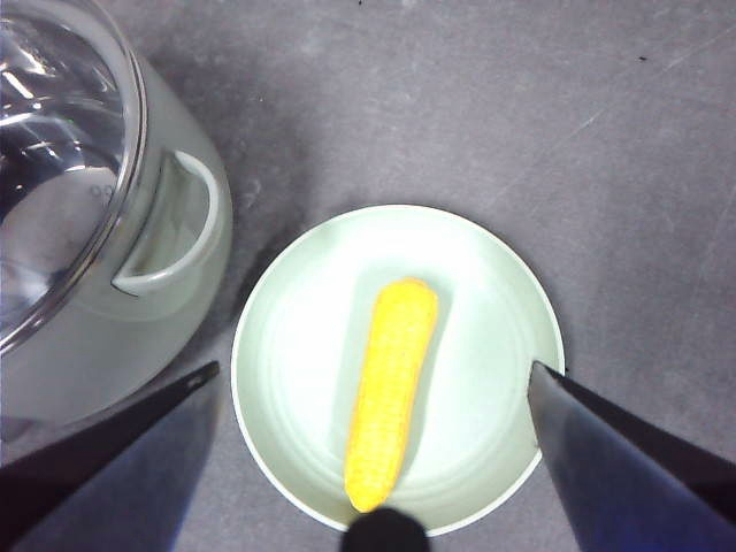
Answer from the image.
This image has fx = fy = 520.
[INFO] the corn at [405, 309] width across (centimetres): 3
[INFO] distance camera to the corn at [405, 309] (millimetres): 309
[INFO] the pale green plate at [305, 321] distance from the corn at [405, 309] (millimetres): 77
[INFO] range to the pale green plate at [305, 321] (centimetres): 35
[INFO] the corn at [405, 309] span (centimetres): 14
